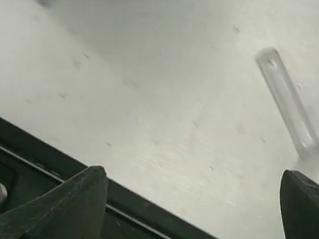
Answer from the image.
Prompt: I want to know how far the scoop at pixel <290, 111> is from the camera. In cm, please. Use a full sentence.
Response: Measured from the camera, the scoop at pixel <290, 111> is 42.1 centimetres away.

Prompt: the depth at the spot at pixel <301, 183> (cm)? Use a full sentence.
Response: The camera sees the spot at pixel <301, 183> at a depth of 11.9 centimetres.

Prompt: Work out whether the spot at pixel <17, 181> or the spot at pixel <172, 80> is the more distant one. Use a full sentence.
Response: Comparing the spot at pixel <17, 181> with the spot at pixel <172, 80>, the object at greater depth is the spot at pixel <17, 181>.

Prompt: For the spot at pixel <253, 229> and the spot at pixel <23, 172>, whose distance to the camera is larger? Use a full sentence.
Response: Depth comparison of the spot at pixel <253, 229> and the spot at pixel <23, 172>: the farther is the spot at pixel <23, 172>.

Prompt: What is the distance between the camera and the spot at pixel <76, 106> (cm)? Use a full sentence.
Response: Measured from the camera, the spot at pixel <76, 106> is 51.2 centimetres away.

